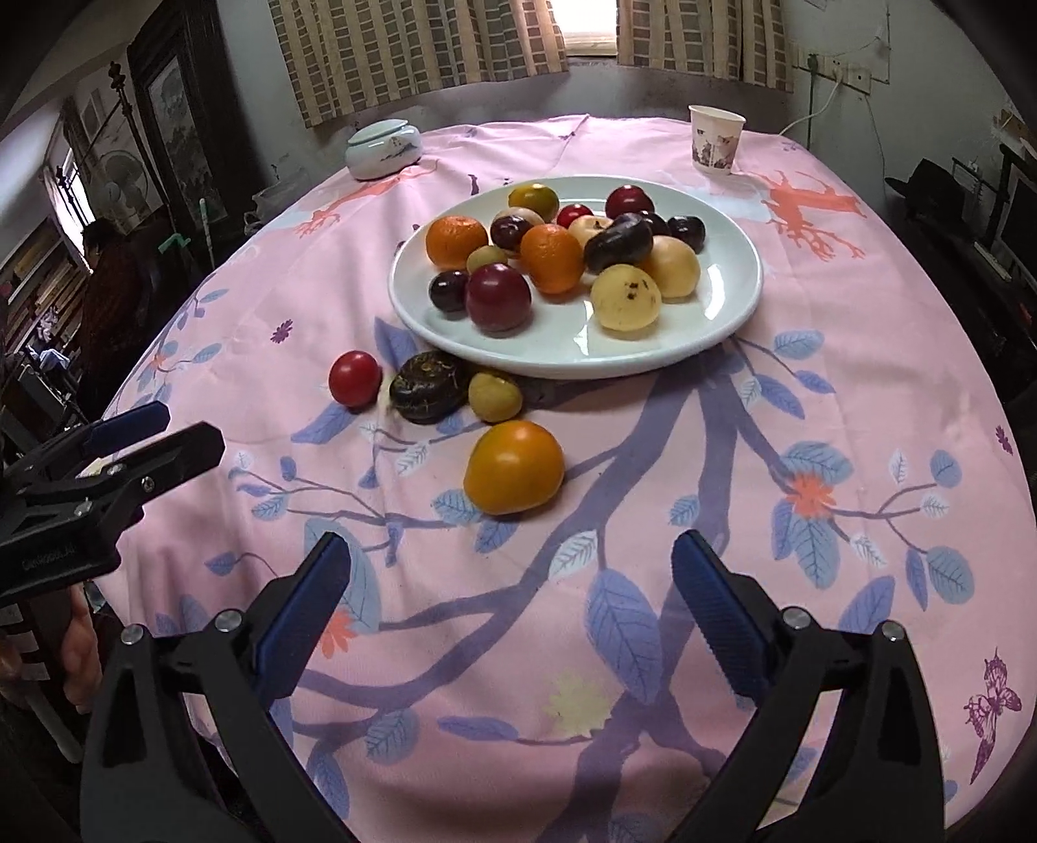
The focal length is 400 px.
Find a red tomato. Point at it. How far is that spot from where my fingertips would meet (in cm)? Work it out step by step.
Where the fingertips would meet: pixel (516, 534), depth ≈ 12.9 cm
Red tomato: pixel (354, 379), depth ≈ 21.0 cm
Forward = object depth - fingertip depth = 21.0 - 12.9 = 8.1 cm
Right of the fingertips ≈ -9.0 cm
Down from the fingertips ≈ -6.2 cm
Total distance = √(forward² + right² + down²) = √(8.1² + (-9.0)² + (-6.2)²) = 13.6 cm
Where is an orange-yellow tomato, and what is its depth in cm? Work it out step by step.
Position in the image: (516, 466)
Edges: (463, 482), (561, 451)
Size in the image = √((561 - 463)² + (482 - 451)²) = 103 px
True size ≈ 4.2 cm
Depth = focal length · true size / size in the image = 400 · 4.2 / 103 = 16.3 cm
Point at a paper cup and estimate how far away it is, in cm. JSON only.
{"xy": [714, 127], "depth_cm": 32.5}
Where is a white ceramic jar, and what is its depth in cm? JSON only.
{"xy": [383, 147], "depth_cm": 50.4}
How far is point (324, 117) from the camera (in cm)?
96.3
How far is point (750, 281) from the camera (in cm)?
20.2
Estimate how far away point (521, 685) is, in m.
0.125
